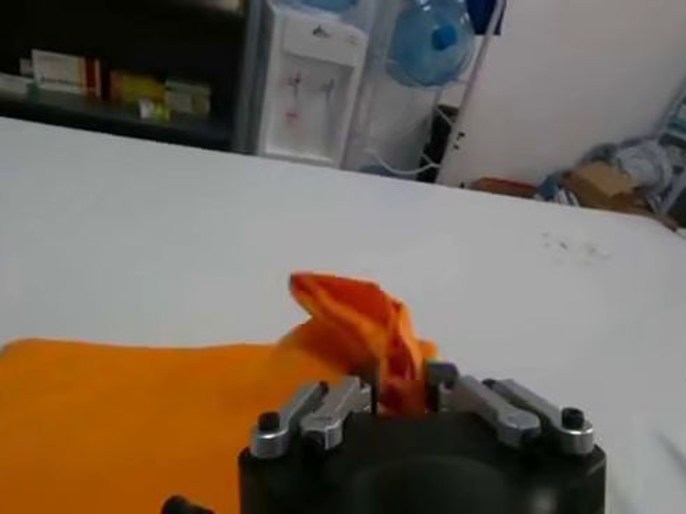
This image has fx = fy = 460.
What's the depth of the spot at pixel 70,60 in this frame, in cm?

The camera is 153.5 centimeters from the spot at pixel 70,60.

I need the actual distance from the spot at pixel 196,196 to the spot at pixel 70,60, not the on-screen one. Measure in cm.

About 136.3 centimeters apart.

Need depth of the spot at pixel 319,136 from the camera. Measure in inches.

I'd say 63.1 inches.

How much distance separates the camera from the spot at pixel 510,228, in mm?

It's 640 millimeters away.

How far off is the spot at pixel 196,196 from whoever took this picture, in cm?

I'd estimate 51.1 centimeters.

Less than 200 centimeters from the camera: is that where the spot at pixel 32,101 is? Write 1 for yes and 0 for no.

1

